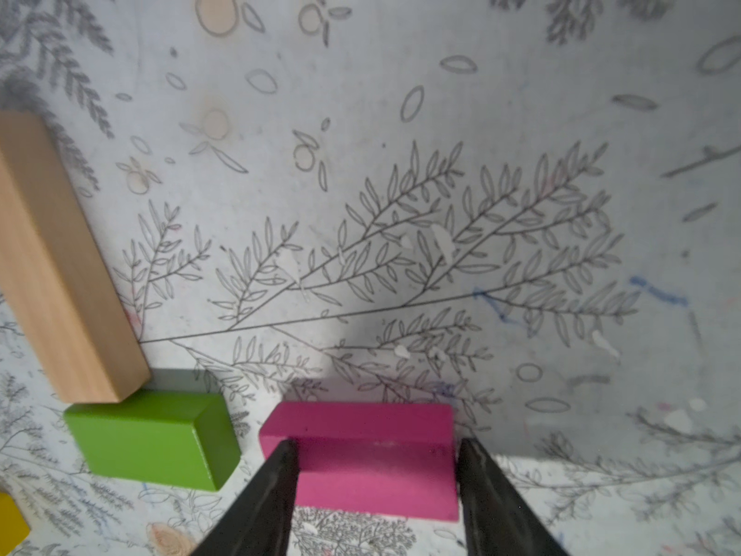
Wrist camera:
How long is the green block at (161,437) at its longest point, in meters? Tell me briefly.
About 0.064 m.
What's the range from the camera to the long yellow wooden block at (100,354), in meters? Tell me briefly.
I'd say 0.105 m.
